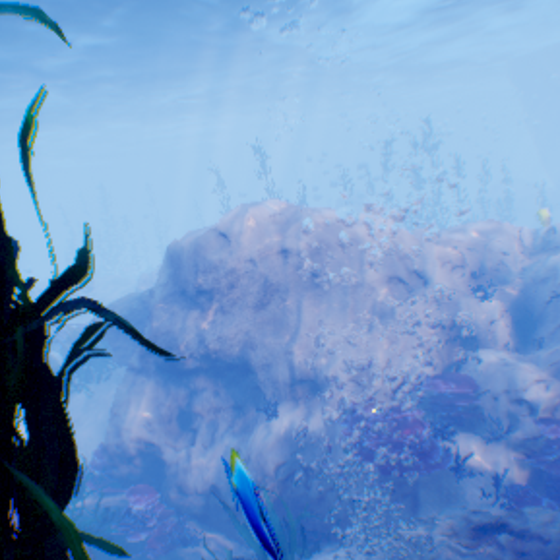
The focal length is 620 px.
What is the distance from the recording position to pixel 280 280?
1332 cm

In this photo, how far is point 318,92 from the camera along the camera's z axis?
50751 millimetres

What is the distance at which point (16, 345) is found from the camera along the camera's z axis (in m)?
1.74

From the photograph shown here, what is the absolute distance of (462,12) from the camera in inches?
1202

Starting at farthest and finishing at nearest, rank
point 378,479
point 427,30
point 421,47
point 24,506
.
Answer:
point 421,47 → point 427,30 → point 378,479 → point 24,506

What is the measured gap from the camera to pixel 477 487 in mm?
9815

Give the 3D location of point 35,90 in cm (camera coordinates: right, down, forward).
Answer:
(-1301, -1001, 3241)

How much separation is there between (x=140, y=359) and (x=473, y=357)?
7331 millimetres

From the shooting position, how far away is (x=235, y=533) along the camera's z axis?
1217 centimetres

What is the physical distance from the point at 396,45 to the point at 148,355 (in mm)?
28436

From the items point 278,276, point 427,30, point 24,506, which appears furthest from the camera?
point 427,30

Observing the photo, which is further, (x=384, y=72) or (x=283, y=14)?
(x=384, y=72)

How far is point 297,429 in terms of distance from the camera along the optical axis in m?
11.8

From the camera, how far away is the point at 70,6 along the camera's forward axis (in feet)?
66.6

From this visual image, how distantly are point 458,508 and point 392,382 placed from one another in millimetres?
3993

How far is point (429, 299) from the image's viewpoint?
43.0 ft

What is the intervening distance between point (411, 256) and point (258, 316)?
3.60m

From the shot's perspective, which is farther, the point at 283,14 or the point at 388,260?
the point at 283,14

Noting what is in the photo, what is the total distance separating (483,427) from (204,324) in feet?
19.5

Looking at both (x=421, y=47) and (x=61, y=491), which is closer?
(x=61, y=491)

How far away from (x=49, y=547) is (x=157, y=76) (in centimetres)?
3484

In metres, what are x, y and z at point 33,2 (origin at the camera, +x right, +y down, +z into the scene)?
(-7.81, -8.70, 19.36)

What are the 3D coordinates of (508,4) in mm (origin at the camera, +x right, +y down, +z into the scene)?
(10775, -13054, 30496)
